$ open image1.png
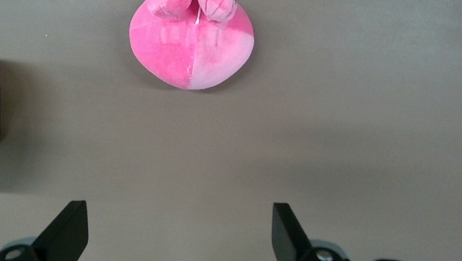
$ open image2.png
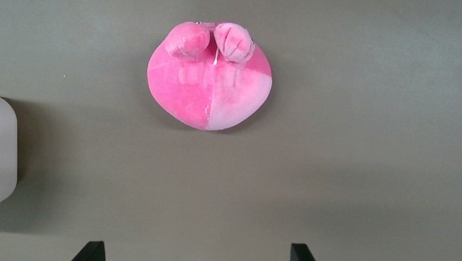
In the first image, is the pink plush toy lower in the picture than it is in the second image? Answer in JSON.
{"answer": "no"}
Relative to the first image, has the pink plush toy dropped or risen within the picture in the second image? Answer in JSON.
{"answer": "dropped"}
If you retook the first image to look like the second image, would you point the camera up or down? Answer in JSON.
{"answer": "up"}
